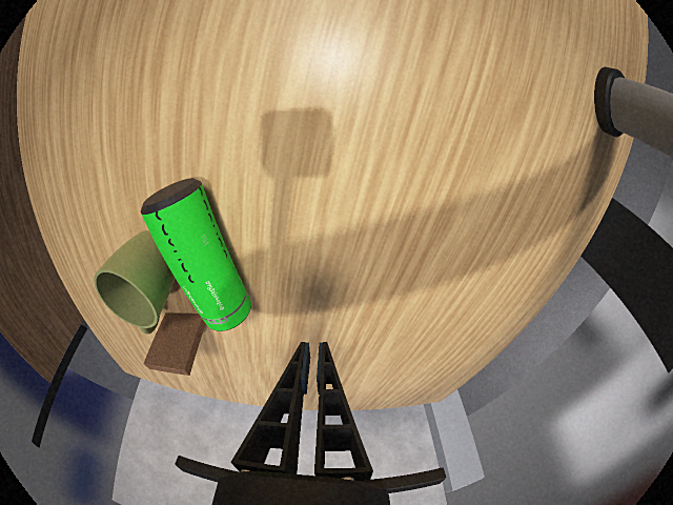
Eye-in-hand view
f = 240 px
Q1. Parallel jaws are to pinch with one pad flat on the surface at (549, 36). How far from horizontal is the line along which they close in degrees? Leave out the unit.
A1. 90

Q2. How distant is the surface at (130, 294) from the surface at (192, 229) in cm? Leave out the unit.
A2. 13

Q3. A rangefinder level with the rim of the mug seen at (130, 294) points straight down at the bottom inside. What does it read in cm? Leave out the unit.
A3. 6

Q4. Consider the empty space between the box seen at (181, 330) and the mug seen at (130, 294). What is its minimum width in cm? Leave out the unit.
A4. 2

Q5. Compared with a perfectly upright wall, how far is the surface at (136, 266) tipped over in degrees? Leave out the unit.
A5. 2

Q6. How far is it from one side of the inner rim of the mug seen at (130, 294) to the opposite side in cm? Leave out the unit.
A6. 7

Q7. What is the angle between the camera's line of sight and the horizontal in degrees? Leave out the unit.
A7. 54

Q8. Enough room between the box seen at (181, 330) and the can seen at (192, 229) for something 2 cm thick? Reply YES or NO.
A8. YES

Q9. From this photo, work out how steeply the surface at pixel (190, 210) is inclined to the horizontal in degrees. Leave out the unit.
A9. 59

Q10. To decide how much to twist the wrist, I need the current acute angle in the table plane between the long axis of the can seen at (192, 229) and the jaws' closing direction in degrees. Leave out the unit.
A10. 84

